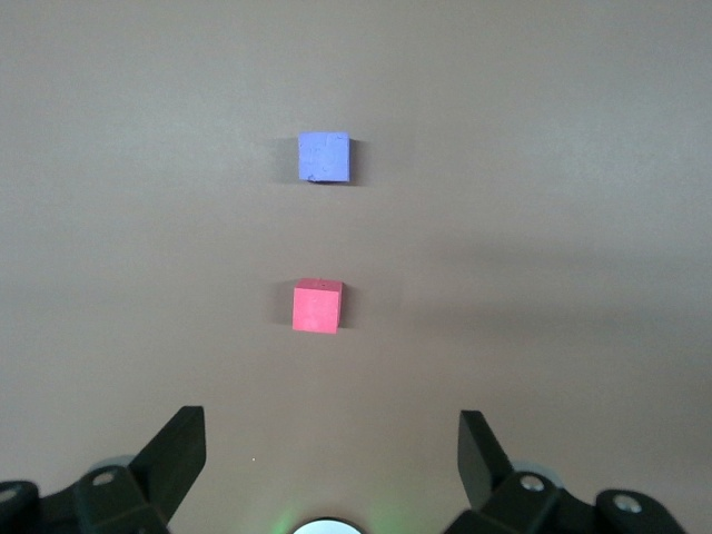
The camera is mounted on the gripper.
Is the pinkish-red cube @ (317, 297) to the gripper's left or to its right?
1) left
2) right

1

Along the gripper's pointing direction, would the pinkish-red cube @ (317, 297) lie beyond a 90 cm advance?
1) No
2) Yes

1

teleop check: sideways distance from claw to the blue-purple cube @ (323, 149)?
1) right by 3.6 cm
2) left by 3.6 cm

2

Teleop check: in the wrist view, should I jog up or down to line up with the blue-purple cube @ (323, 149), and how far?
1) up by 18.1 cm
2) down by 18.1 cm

1

